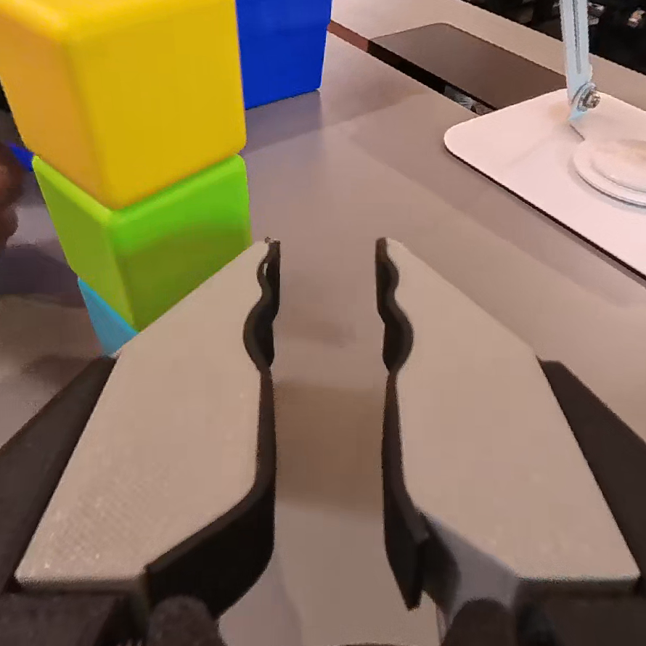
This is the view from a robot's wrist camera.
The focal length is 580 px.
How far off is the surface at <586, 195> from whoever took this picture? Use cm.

about 35.8 centimeters

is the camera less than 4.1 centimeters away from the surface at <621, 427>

no

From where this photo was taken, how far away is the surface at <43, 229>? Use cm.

about 33.3 centimeters

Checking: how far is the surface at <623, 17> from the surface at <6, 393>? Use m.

about 2.490 meters

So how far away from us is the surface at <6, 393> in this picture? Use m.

about 0.253 meters

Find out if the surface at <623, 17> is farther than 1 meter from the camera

yes

